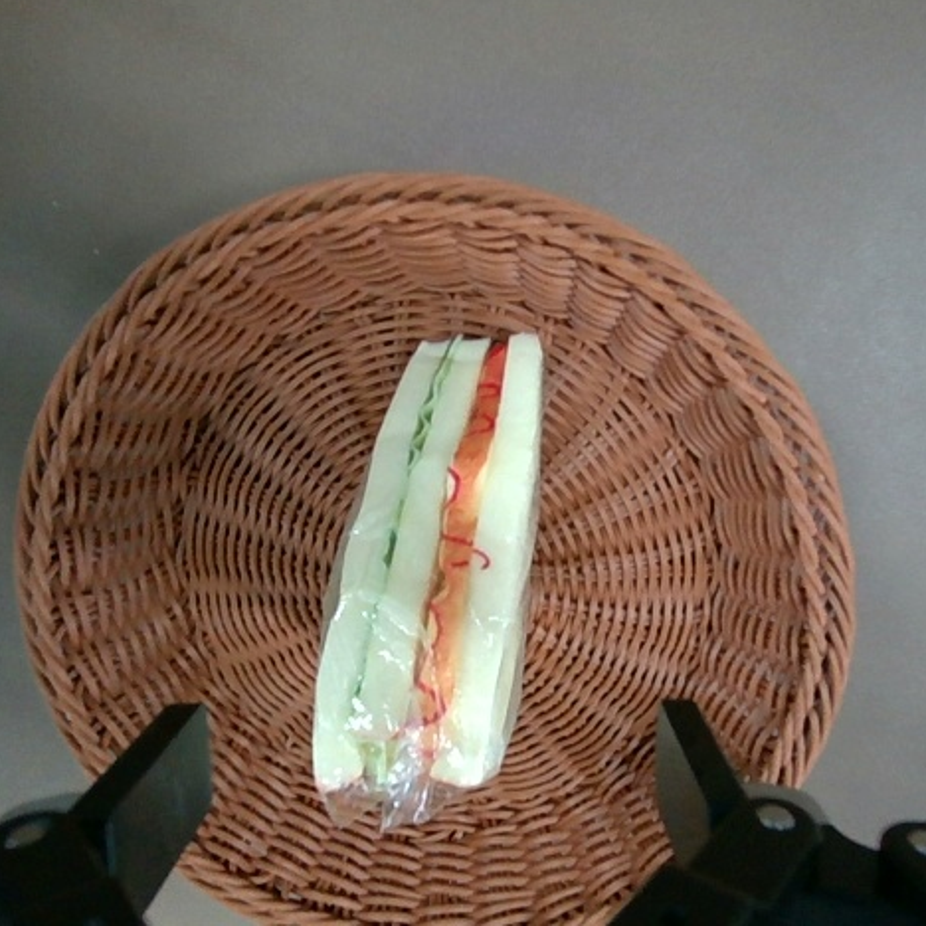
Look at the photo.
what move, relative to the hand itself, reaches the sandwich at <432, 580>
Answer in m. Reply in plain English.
I'd say 0.015 m to the left, 0.011 m up and 0.051 m forward.
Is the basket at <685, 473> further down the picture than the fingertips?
No.
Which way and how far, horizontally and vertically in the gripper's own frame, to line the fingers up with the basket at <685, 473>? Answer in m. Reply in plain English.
Aligning the claw with the basket at <685, 473> in the gripper's frame takes 0.071 m to the right and 0.026 m up.
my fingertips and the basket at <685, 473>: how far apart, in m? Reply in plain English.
Roughly 0.153 m.
